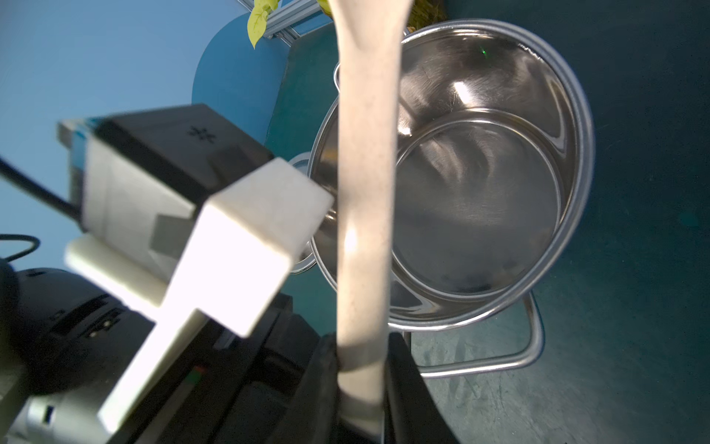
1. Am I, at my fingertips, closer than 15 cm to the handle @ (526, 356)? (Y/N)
Y
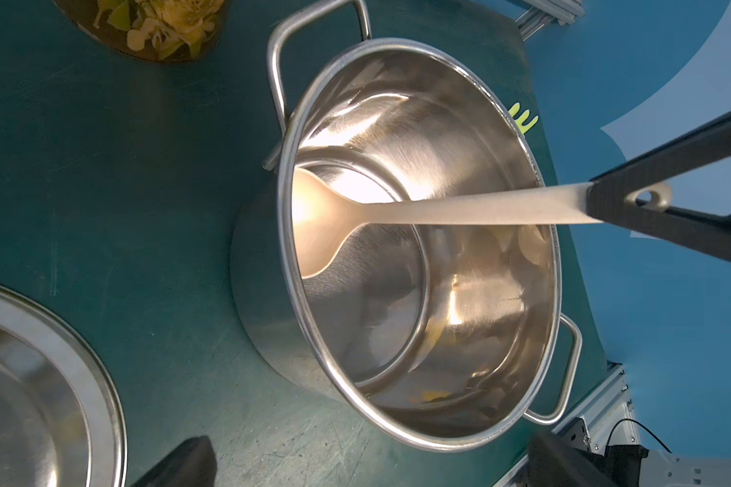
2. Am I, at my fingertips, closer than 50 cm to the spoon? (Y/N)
Y
